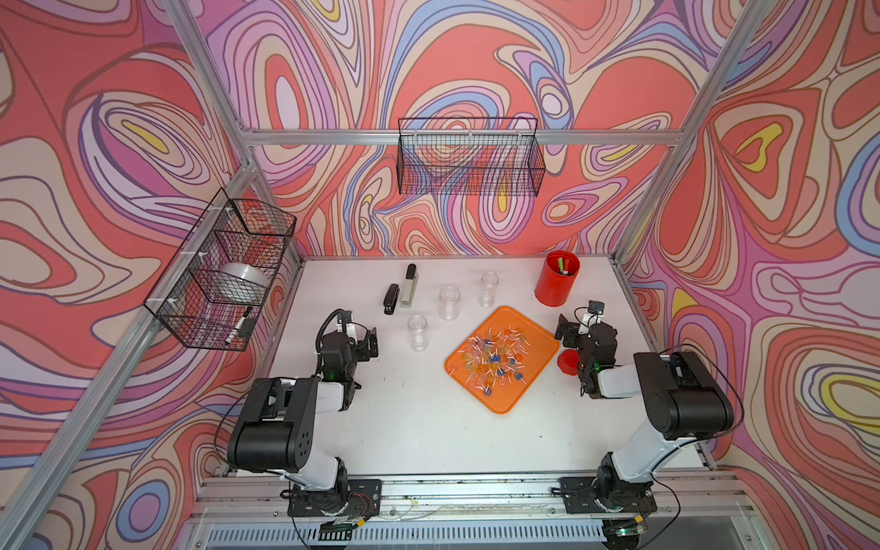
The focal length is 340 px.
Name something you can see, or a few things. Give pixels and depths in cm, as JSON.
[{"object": "white roll in basket", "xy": [233, 281], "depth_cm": 71.1}]
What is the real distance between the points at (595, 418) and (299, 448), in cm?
72.2
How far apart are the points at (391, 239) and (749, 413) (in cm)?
107.5
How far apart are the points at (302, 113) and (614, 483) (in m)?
1.119
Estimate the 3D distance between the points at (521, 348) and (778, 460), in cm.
56.7
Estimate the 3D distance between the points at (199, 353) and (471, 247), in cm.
87.0
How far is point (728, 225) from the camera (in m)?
0.782
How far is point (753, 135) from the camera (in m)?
0.721
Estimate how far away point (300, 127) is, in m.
0.909
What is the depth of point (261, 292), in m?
0.738
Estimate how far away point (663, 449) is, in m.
0.540
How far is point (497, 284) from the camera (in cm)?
102.1
